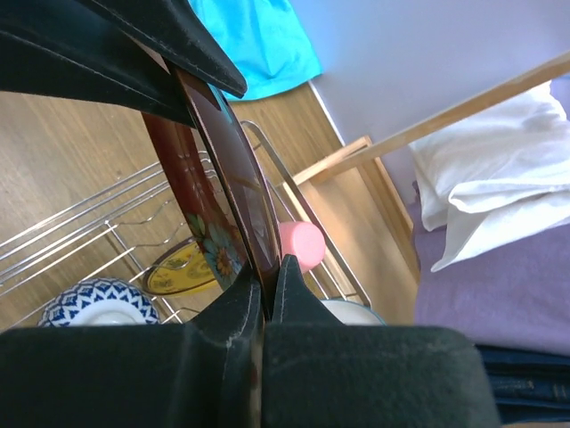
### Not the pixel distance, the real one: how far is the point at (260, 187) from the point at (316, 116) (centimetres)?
58.0 centimetres.

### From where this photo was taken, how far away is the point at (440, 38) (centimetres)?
50.4 centimetres.

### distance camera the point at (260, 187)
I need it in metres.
0.114 metres.

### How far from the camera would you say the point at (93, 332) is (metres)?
0.034 metres.

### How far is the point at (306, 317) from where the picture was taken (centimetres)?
8.2 centimetres.

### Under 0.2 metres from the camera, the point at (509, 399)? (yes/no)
No.

